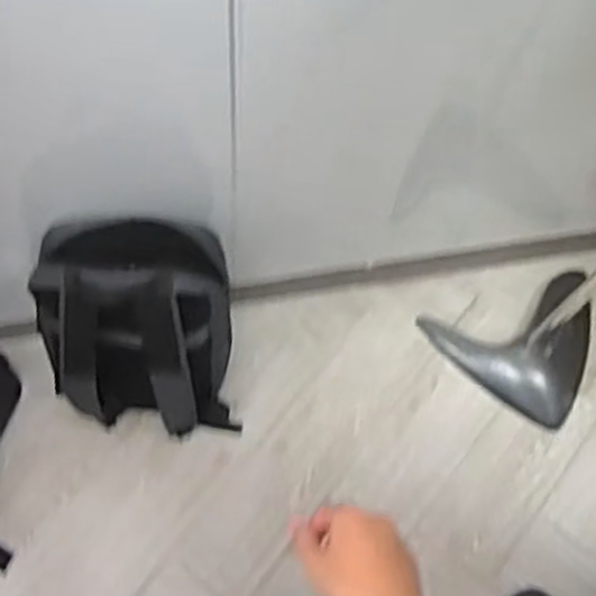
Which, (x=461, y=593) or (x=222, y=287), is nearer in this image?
(x=222, y=287)

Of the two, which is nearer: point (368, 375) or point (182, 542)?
point (182, 542)

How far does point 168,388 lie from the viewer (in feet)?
4.509

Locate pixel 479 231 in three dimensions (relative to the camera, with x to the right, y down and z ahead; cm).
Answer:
(36.3, -13.3, 178.0)

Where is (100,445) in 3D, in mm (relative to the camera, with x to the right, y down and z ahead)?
(-356, 266, 1522)

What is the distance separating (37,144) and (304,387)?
0.648 metres

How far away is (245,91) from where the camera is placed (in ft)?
5.005

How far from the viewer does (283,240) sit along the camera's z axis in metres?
1.669

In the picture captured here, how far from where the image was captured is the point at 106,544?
146.8 centimetres

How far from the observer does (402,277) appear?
5.563 feet

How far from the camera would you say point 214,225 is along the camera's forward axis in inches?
57.78

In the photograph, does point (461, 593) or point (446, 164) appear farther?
point (446, 164)

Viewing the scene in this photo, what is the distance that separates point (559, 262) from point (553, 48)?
0.400 m

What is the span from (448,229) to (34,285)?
851 millimetres

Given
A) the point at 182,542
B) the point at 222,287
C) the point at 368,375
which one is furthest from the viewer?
the point at 368,375

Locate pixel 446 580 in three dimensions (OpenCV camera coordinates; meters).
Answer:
(0.249, 0.480, 1.489)

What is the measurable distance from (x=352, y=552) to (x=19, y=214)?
983 mm

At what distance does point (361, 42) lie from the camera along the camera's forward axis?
62.87 inches

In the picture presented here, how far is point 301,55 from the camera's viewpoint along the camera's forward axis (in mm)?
1566

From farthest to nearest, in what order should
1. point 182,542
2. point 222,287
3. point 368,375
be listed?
point 368,375 > point 182,542 > point 222,287

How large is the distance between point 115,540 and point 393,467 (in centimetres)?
50.9

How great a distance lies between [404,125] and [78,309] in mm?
782

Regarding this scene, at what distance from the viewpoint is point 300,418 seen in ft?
5.167
